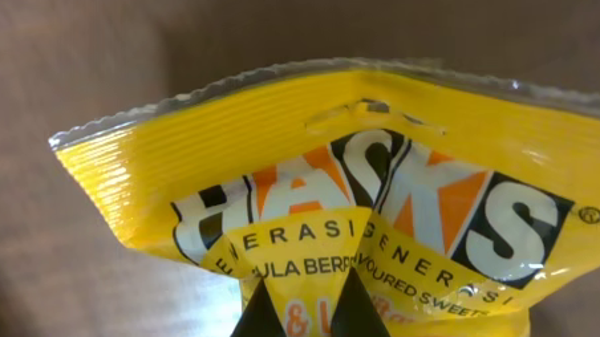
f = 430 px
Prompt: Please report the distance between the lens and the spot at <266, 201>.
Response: The spot at <266, 201> sits about 80 mm away.

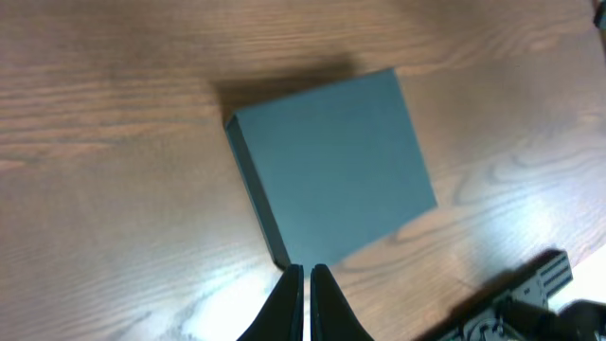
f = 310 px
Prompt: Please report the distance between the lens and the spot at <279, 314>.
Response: The spot at <279, 314> sits about 63 mm away.

